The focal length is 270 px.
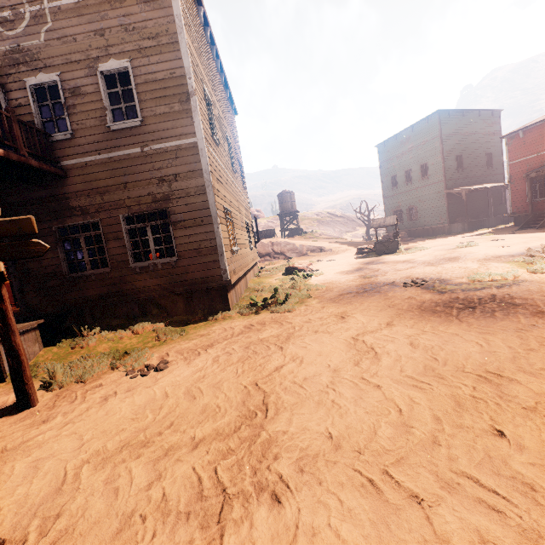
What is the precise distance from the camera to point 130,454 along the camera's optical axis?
2.78m

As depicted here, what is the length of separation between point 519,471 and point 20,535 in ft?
12.2

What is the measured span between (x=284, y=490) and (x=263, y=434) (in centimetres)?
62

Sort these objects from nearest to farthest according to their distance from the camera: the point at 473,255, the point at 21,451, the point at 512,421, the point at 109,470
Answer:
the point at 512,421 → the point at 109,470 → the point at 21,451 → the point at 473,255

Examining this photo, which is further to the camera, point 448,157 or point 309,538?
point 448,157

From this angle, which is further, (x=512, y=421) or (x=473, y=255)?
(x=473, y=255)

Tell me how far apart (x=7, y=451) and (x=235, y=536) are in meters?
3.14

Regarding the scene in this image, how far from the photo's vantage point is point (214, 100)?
35.4 ft

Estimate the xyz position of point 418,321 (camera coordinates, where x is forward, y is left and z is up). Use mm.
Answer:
(5082, -2724, -913)

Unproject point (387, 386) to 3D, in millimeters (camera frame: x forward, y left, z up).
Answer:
(3176, -1345, -1325)

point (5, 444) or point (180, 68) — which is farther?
point (180, 68)

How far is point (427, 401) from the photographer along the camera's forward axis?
112 inches

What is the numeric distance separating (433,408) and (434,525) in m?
1.22

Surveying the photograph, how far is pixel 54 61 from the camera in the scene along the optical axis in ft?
24.3

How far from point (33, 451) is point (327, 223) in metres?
53.9

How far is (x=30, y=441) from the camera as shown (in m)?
3.22

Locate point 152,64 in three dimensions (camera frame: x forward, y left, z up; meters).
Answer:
(7.36, 3.23, 5.63)

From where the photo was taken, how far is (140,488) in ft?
7.62

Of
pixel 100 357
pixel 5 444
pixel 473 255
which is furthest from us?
pixel 473 255

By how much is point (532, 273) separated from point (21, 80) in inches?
577

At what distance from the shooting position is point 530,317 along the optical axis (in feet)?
14.7

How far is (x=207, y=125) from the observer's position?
857 centimetres

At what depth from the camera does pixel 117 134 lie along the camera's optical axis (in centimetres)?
757
